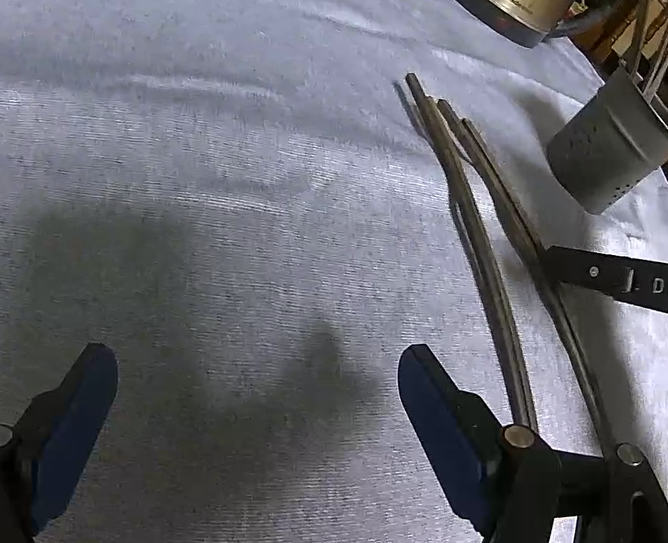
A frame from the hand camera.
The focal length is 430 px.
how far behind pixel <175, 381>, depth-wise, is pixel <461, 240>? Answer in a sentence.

Pixel <461, 240> sits 8.6 centimeters further back.

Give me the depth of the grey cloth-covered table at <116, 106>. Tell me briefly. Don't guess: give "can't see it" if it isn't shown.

16.6 centimeters.

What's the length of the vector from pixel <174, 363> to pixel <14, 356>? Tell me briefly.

5.6 centimeters or so.

